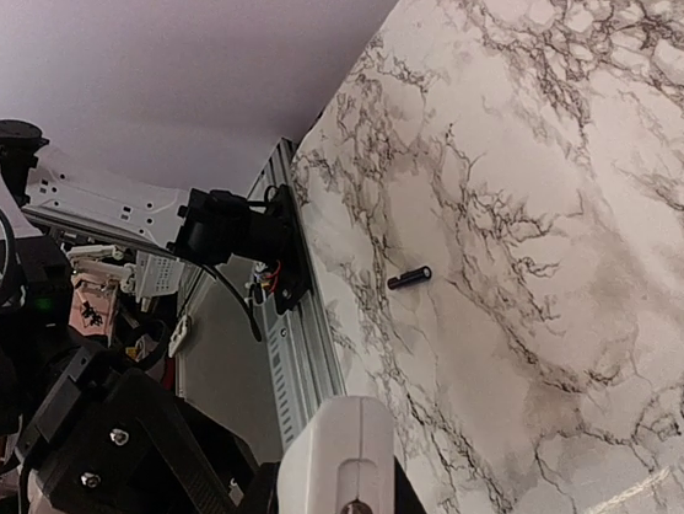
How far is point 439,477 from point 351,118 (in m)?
0.409

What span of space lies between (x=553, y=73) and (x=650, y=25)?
0.085 m

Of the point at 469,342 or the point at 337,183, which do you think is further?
the point at 337,183

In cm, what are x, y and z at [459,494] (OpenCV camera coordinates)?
(8.1, 15.8, 24.6)

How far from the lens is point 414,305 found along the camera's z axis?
338 millimetres

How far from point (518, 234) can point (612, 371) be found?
11.2 centimetres

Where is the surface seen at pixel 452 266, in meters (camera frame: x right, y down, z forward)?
(0.084, 0.007, 0.314)

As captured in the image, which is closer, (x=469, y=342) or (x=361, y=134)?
(x=469, y=342)

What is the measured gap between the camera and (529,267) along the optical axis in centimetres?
25.7

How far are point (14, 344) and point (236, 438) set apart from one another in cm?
15.5

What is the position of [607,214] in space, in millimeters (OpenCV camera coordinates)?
(157, -25, 217)

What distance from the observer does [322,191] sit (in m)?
0.521

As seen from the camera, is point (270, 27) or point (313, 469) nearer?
point (313, 469)

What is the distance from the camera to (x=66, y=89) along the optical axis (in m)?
0.524

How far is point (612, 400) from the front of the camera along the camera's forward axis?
0.613ft

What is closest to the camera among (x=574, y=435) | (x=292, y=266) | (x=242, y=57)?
(x=574, y=435)

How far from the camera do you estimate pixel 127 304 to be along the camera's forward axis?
10.878ft

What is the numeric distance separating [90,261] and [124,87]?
887 millimetres

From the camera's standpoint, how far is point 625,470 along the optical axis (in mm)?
166

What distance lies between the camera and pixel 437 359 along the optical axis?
0.301 m

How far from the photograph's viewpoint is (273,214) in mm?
592

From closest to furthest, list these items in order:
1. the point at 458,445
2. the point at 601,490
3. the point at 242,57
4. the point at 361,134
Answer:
the point at 601,490 < the point at 458,445 < the point at 361,134 < the point at 242,57

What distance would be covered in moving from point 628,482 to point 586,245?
0.447 ft
